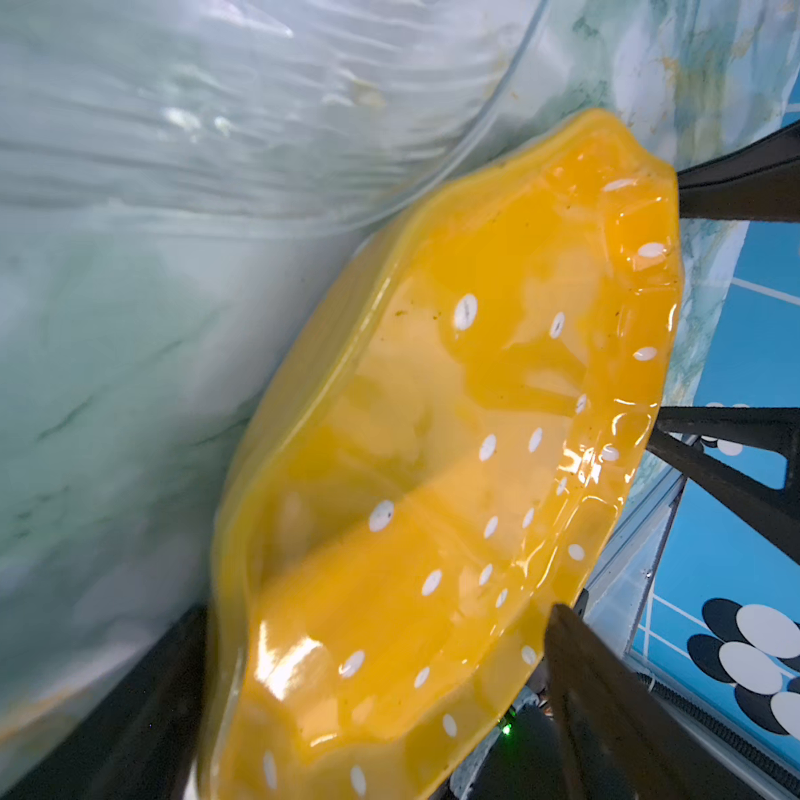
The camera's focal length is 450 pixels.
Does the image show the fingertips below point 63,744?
no

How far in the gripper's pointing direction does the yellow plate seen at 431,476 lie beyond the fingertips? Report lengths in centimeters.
3 cm

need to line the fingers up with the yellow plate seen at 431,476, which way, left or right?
right

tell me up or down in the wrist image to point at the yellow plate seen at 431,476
up

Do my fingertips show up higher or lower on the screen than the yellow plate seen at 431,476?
lower

